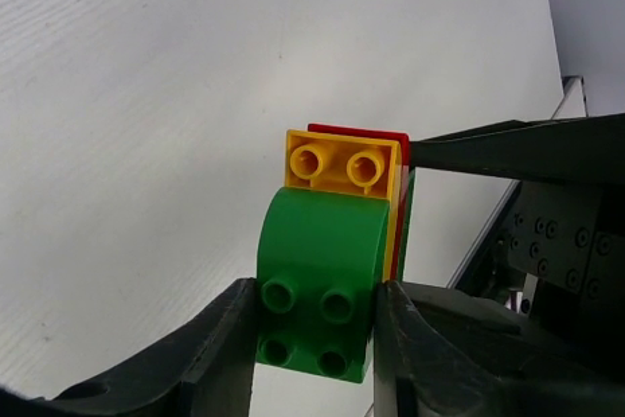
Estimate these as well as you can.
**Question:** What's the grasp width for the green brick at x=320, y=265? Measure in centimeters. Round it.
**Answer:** It measures about 3 centimeters.

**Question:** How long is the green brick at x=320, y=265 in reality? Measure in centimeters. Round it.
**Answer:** That's around 5 centimeters.

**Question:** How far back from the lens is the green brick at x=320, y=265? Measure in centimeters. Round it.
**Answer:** Around 14 centimeters.

